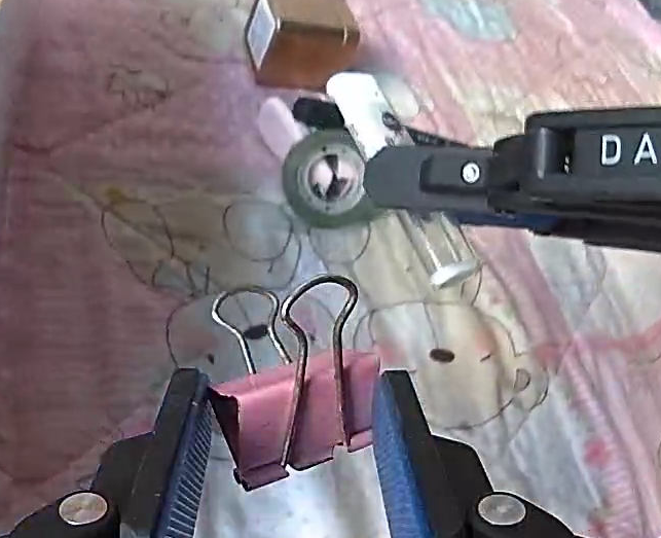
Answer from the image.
Estimate the real-world distance between the spot at (511, 230) and the spot at (297, 70). I need it in cm.
=> 15.6
Is the spot at (297, 70) nearer than 20 cm to the camera or not? (Y/N)
=> N
Which is further into the scene, the spot at (395, 423) or the spot at (565, 19)?
=> spot at (565, 19)
What depth would a depth sensor at the camera report for the spot at (610, 42) in cm?
=> 61.5
I need the actual distance from the spot at (610, 42) to the spot at (273, 229), not the on-screen one. I need it in cm.
=> 51.2
